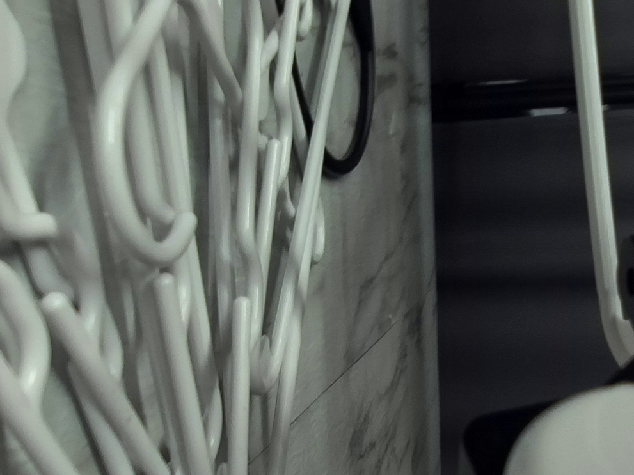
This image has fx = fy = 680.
the surface at 123,454 compared to the surface at 515,266, nearer - the surface at 123,454
sensor-to-surface at 620,394 distance - 72 mm
the surface at 447,62 depth estimate - 815 mm
the surface at 495,6 distance from viewpoint - 788 mm
